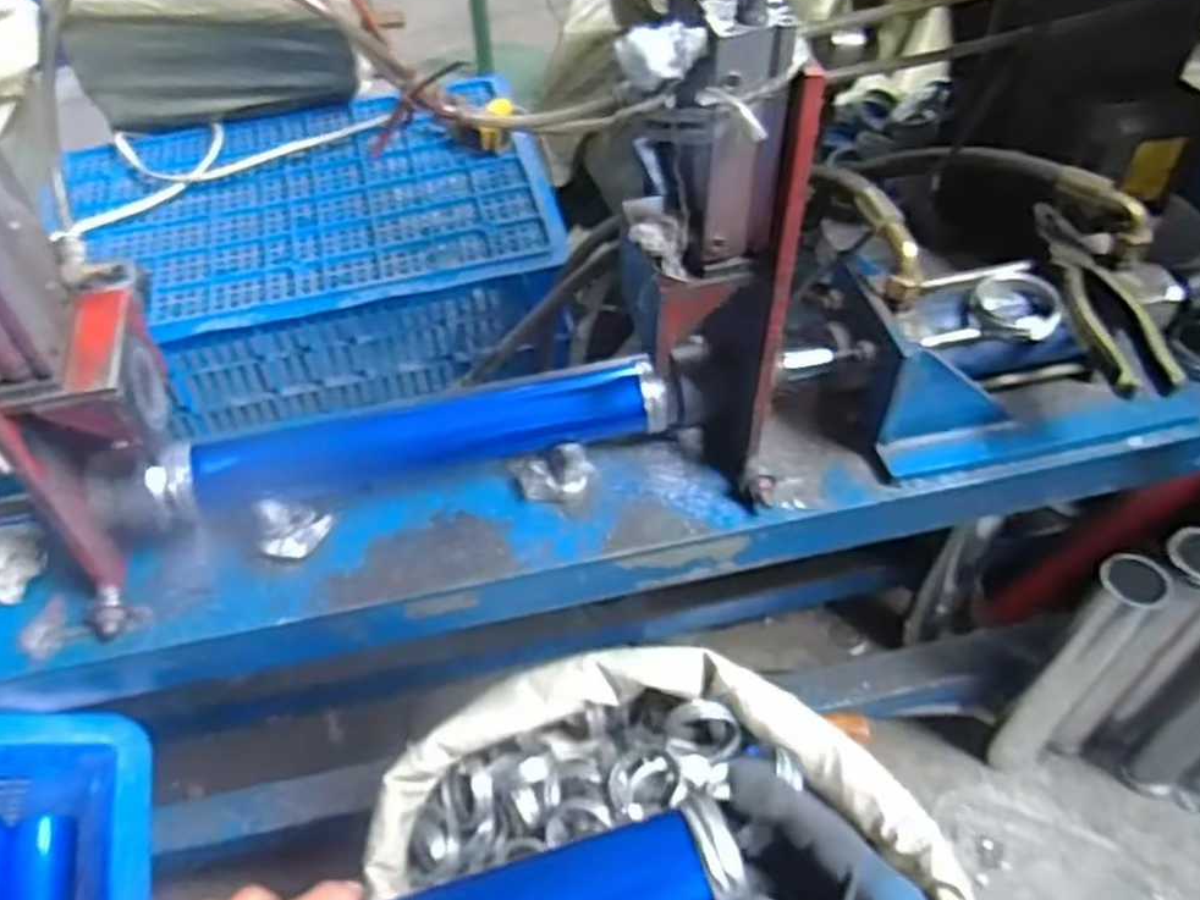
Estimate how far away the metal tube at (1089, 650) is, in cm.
90.5
